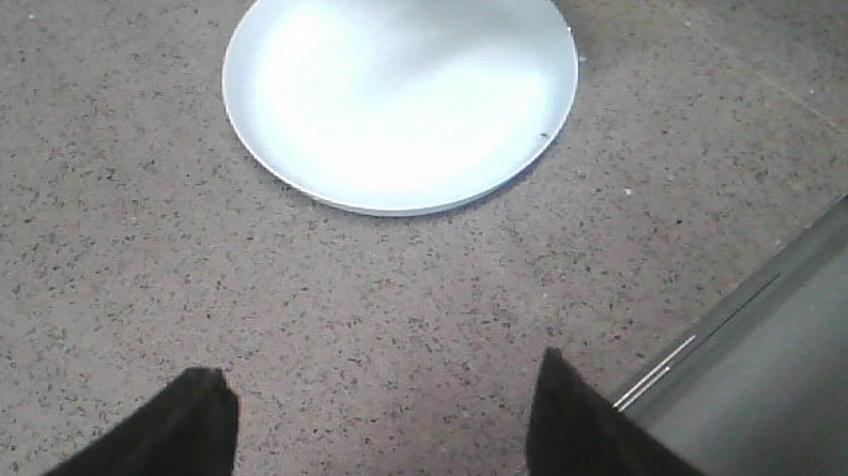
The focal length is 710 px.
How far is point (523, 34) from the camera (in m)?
0.395
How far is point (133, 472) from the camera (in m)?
0.083
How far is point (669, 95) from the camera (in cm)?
37.6
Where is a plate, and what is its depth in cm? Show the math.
Pixel: (399, 81)
Opposite edges: (227, 55), (570, 107)
Span in the image = √((570 - 227)² + (107 - 55)²) = 347 px
True span ≈ 18.1 cm
Distance from the camera = focal length · true span / span in the image = 710 · 18.1 / 347 = 37.0 cm
